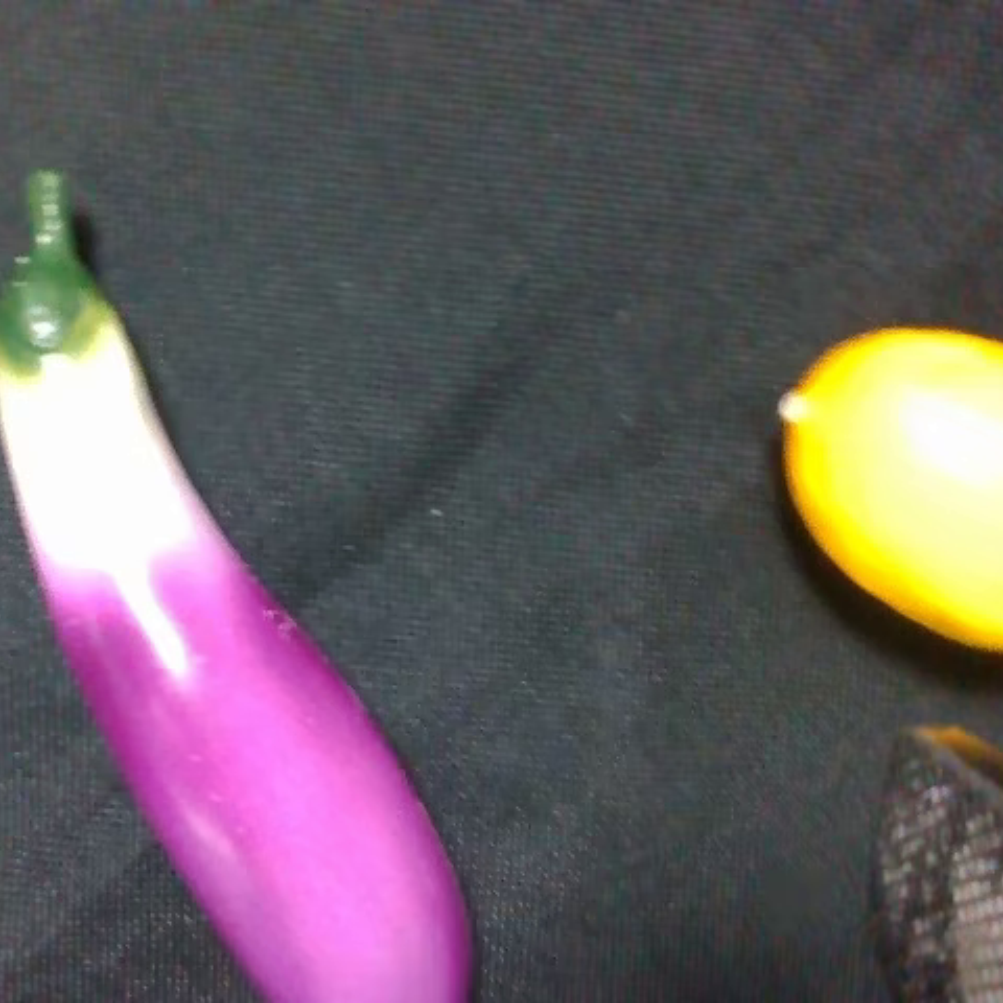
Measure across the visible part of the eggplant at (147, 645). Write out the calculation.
Real size ≈ 3.9 cm
Edges: (81, 684), (257, 583)
Size in the image = sqrt((257 - 81)^2 + (684 - 583)^2) = 203 px
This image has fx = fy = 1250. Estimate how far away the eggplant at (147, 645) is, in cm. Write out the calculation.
Depth = focal length * real size / size in the image = 1250 * 3.9 / 203 = 24.0 cm
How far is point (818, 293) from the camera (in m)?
0.283
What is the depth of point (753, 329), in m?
0.283
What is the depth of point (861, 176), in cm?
28.1
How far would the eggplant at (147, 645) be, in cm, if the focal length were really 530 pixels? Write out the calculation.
Depth = focal length * real size / size in the image = 530 * 3.9 / 203 = 10.2 cm
